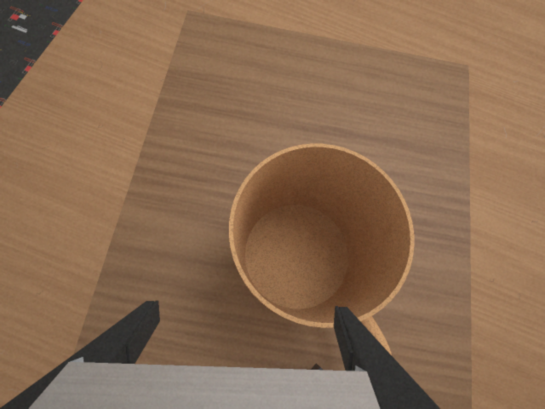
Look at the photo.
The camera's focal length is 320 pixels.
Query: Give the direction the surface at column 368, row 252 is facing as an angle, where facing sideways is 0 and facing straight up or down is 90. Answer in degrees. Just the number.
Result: 4
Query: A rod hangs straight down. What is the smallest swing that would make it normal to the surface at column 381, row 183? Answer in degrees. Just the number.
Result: 90
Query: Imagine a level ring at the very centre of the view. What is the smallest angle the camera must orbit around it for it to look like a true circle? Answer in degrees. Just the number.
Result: 17
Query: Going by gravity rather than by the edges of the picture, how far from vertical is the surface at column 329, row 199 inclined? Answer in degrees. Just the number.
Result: 4
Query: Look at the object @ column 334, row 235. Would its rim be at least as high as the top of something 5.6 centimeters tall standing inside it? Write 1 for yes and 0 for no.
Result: 1
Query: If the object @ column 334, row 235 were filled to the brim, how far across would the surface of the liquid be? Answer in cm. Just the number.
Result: 9.1
